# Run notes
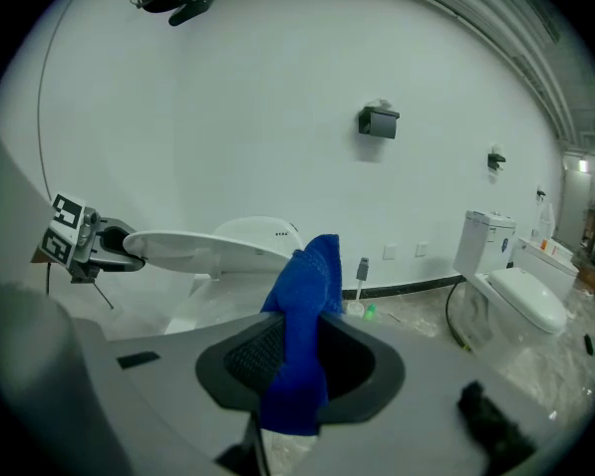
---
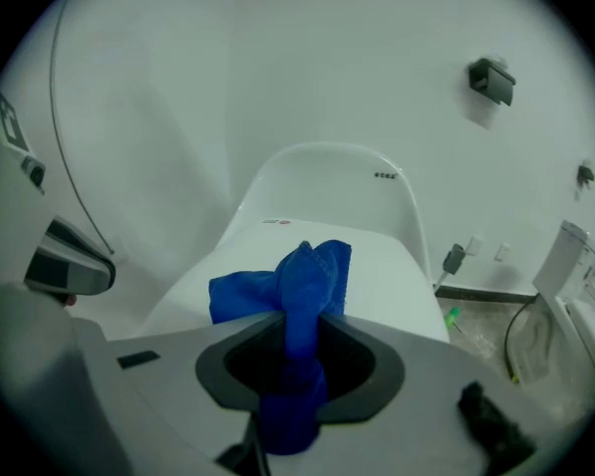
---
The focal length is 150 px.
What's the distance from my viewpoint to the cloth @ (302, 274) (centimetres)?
about 10.8 cm
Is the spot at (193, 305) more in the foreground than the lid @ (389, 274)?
yes
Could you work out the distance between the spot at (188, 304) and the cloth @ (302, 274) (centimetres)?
about 15.2 cm
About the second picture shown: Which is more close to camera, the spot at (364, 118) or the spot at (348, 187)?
the spot at (348, 187)
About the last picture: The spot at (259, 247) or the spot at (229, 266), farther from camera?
the spot at (259, 247)
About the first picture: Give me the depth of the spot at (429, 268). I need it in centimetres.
about 88.0 cm
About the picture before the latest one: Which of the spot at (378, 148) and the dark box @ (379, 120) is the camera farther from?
the spot at (378, 148)
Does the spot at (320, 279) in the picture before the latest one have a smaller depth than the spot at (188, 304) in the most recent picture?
yes
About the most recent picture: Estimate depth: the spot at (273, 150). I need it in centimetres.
about 59.2 cm
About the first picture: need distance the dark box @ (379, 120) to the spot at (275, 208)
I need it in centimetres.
about 66.3 cm
